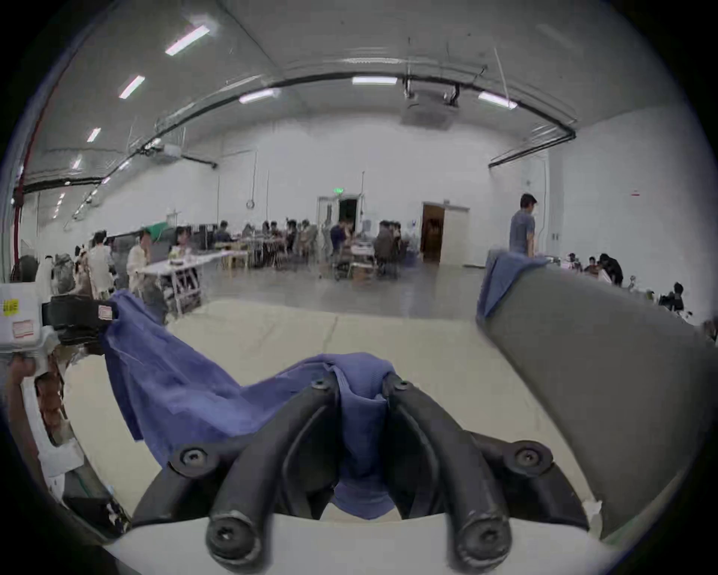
How far back from the lens is the spot at pixel (244, 188) in centimeters? Approximately 687 cm.
Taking 29 cm as the threshold, is the spot at pixel (433, 389) beyond it from the camera? Yes.
If I'm looking through this camera, how far away is the spot at pixel (395, 230) in centimeters? Roughly 450 cm.
The spot at pixel (284, 209) or the spot at pixel (406, 324), which one's closer? That would be the spot at pixel (406, 324).
Which is farther from the spot the photo was taken from, the spot at pixel (220, 246) or the spot at pixel (403, 118)? The spot at pixel (220, 246), I'd say.
What is the direct line distance between the spot at pixel (395, 230) and the spot at pixel (244, 188) in centimeters? Somewhere around 629 cm.
How much is the distance from the spot at pixel (220, 246) to the spot at pixel (406, 324) in centimeters? 523 cm or so.
